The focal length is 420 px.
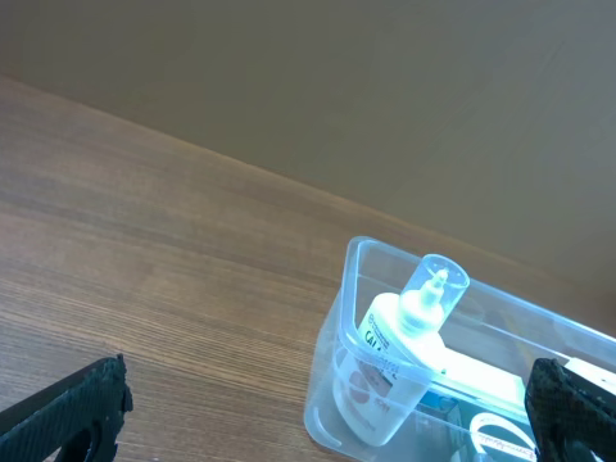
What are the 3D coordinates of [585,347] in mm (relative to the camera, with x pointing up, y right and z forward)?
(-101, 242, 348)

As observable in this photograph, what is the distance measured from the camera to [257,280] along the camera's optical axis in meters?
0.40

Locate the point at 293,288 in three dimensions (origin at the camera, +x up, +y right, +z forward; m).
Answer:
(-0.056, -0.014, 0.408)

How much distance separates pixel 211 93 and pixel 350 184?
23.4cm

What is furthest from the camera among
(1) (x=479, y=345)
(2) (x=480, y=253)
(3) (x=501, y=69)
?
(2) (x=480, y=253)

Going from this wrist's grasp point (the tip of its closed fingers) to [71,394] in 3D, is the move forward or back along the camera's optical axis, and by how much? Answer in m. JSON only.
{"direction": "back", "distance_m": 0.018}

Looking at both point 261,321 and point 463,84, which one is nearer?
point 261,321

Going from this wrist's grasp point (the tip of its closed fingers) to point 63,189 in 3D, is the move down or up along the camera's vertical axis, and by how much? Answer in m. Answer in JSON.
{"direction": "up", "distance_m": 0.074}

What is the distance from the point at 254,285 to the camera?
1.277 ft

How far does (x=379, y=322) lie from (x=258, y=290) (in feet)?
0.53

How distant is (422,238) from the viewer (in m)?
0.62

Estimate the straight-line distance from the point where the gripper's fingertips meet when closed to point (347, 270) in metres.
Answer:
0.18

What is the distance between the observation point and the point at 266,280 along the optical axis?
1.322ft

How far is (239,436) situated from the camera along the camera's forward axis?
0.26 meters

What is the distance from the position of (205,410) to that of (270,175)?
0.39 metres

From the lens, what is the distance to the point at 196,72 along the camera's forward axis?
54.7cm

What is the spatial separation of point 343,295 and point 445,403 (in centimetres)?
15.0

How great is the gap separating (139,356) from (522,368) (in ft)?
1.06

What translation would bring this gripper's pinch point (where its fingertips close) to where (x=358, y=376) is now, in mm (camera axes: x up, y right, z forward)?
(-49, 25, 139)

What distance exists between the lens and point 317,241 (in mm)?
499

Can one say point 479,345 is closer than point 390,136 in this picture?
Yes

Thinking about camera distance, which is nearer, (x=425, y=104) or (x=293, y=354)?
(x=293, y=354)

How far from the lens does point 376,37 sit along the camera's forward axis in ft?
1.70

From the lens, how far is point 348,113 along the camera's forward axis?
570 millimetres

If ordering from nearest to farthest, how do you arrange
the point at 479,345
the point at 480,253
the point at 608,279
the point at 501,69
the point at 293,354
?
the point at 293,354 < the point at 479,345 < the point at 501,69 < the point at 480,253 < the point at 608,279

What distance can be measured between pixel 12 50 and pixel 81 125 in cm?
13.4

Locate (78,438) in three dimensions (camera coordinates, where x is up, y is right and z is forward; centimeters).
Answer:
(-4.1, -4.5, 8.3)
